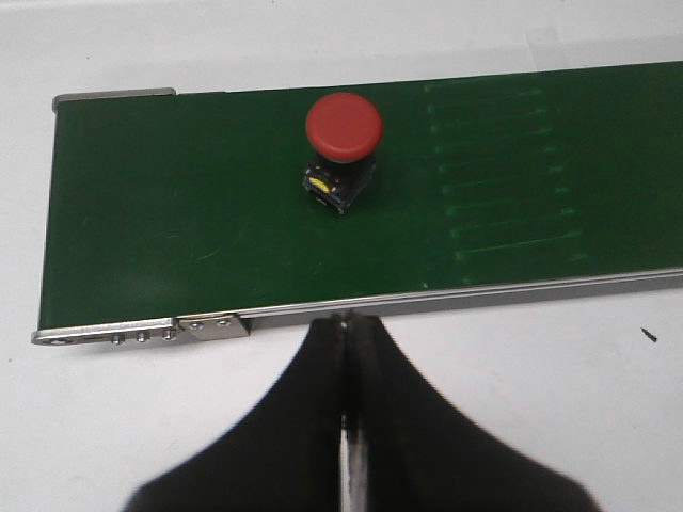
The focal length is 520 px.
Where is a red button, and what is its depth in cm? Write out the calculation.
Pixel: (343, 122)
Edge pixels: (305, 128), (381, 128)
Size in the image = 381 - 305 = 76 px
True size ≈ 3.8 cm
Depth = focal length * true size / size in the image = 520 * 3.8 / 76 = 26.0 cm
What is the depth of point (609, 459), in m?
0.35
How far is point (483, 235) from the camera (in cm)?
32.5
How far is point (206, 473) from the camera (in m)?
0.06
